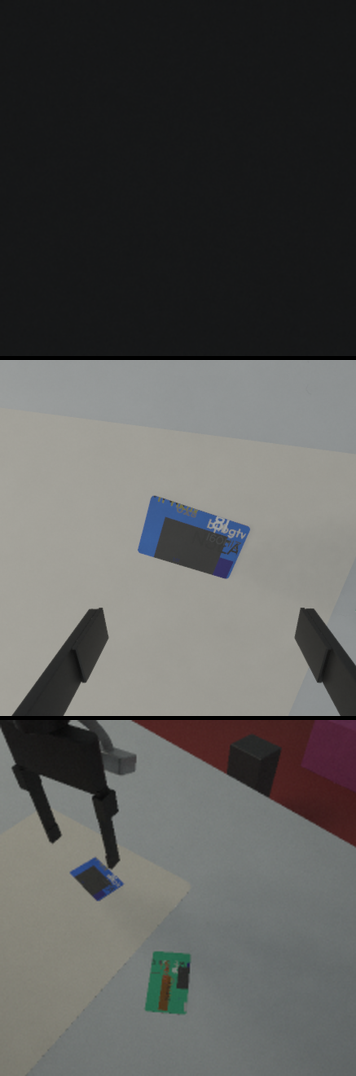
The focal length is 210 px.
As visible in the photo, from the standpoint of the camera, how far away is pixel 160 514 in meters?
0.175

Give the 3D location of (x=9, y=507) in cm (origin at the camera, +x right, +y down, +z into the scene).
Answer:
(-13.8, -2.6, 19.1)

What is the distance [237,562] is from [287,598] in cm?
6.3

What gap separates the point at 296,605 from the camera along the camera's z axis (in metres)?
0.193

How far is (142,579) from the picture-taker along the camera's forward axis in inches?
7.97

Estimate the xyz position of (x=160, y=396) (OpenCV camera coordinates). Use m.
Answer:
(-0.011, -0.098, 0.144)

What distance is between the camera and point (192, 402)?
0.468 ft

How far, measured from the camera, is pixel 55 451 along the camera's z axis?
16.8 centimetres

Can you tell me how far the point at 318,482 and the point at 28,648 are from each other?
0.332m

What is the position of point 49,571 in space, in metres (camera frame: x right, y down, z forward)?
(-0.117, 0.031, 0.211)

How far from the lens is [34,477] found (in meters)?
0.177

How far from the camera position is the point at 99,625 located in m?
0.110

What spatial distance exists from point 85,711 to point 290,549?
1.054ft

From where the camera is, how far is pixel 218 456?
0.501 ft

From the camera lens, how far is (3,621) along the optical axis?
24.2cm

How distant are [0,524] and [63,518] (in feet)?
0.185
